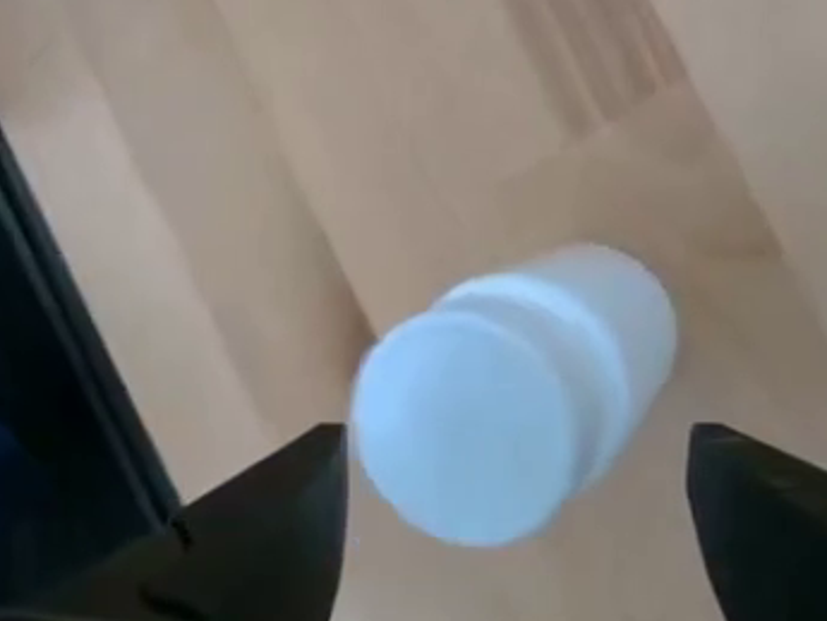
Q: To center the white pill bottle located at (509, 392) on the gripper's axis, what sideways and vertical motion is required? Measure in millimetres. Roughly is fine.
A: 1 millimeter left; 10 millimeters up
